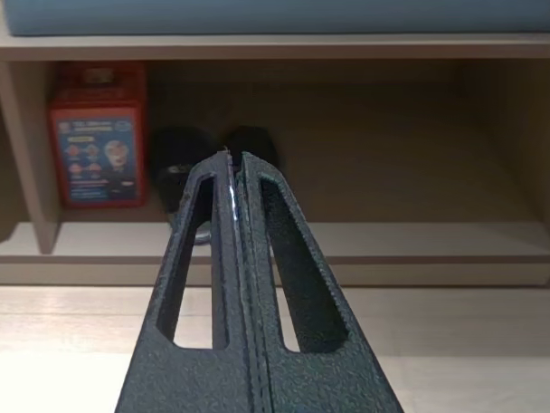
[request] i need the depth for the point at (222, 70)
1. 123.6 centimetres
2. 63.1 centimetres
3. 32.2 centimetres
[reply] 1.
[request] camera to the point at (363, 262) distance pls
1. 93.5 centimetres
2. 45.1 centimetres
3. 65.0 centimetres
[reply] 1.
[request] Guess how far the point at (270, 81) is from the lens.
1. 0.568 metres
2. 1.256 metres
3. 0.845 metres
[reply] 2.
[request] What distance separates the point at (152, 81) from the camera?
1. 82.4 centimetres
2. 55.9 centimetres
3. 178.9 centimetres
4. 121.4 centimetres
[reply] 4.
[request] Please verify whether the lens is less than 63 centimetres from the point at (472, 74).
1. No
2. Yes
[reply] 1.
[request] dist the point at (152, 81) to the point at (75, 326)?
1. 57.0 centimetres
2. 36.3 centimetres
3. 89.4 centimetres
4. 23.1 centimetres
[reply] 1.
